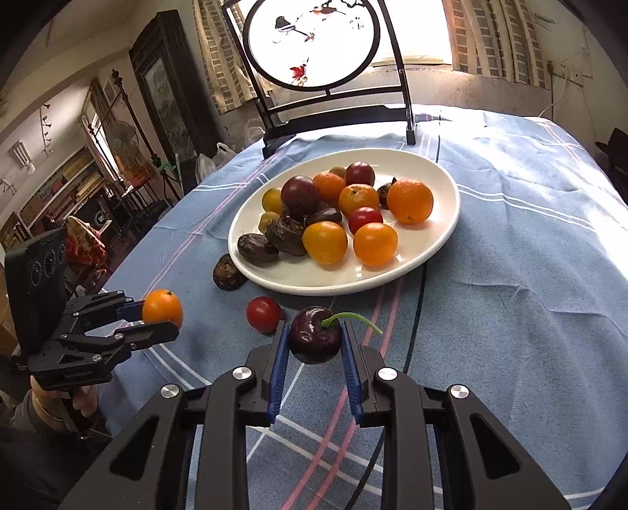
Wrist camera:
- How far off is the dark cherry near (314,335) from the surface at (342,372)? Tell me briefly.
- 6.0cm
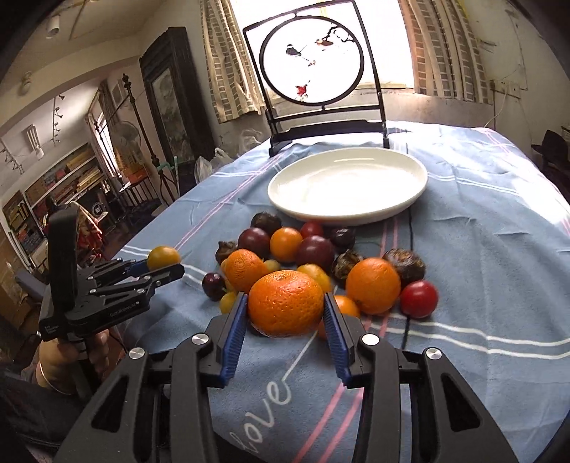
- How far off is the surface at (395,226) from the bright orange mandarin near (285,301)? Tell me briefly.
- 20.2cm
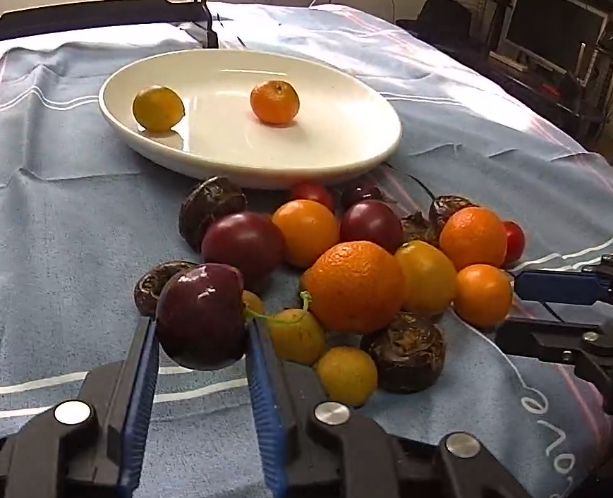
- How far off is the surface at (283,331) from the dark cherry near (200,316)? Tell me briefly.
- 8.1cm
